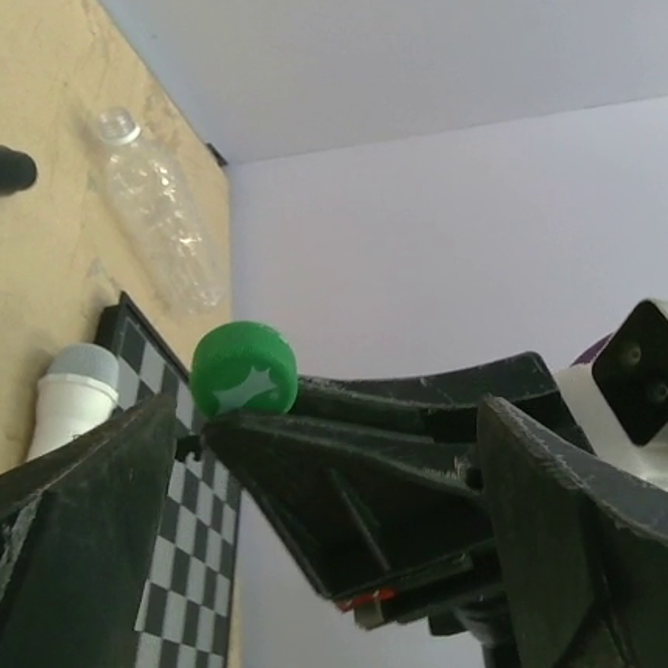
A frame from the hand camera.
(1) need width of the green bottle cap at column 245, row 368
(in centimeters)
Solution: 2.8 cm
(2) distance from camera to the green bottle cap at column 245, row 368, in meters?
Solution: 0.158 m
